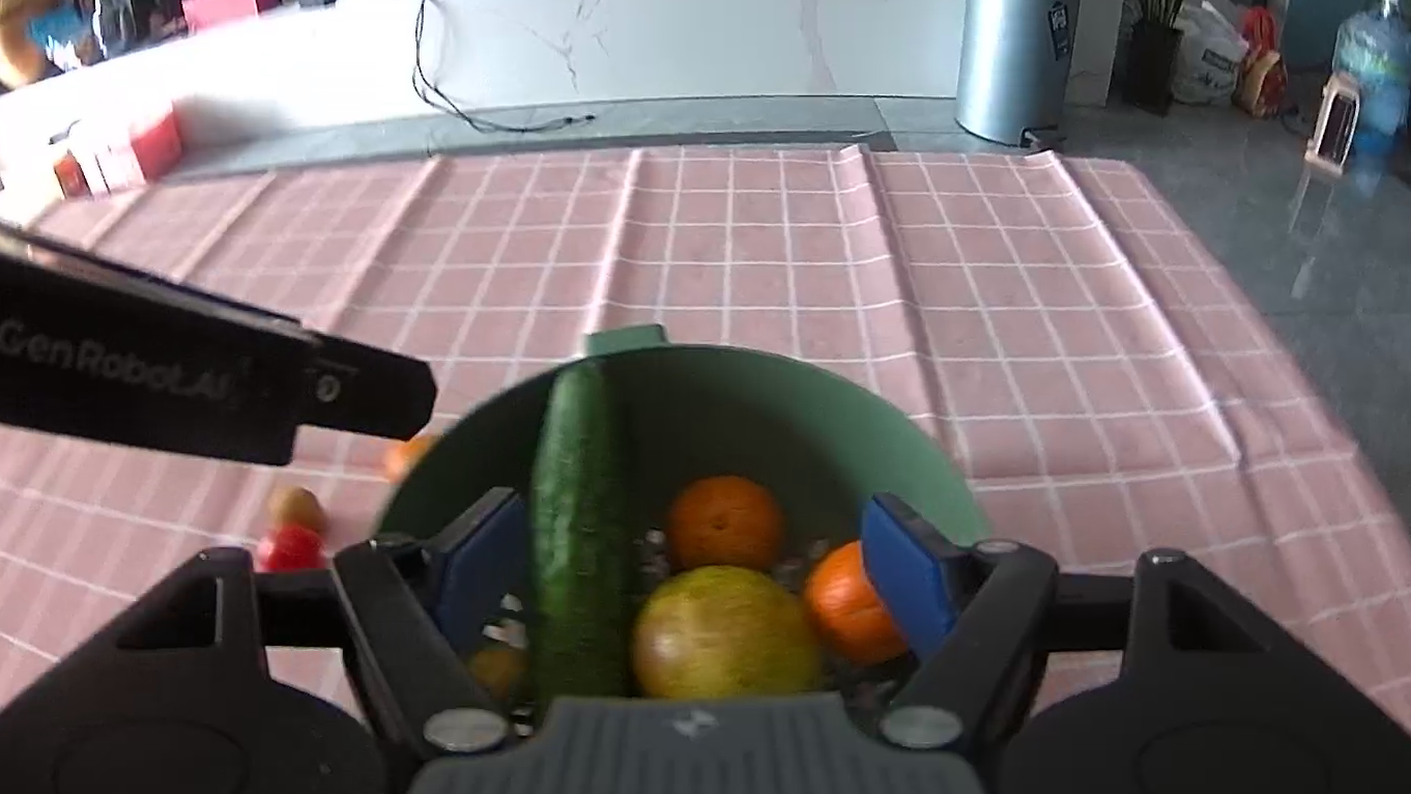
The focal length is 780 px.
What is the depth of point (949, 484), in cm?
23.9
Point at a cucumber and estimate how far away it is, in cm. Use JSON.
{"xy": [578, 500], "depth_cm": 25.0}
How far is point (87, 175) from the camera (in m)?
1.640
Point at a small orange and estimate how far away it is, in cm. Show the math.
Position in the image: (721, 522)
Edges: (667, 522), (783, 522)
Span in the image = 783 - 667 = 116 px
Real span ~ 4.3 cm
Distance from the camera = focal length * real span / span in the image = 780 * 4.3 / 116 = 28.9 cm
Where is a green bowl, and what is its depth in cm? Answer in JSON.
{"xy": [825, 444], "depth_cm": 28.6}
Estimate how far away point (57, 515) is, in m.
0.318
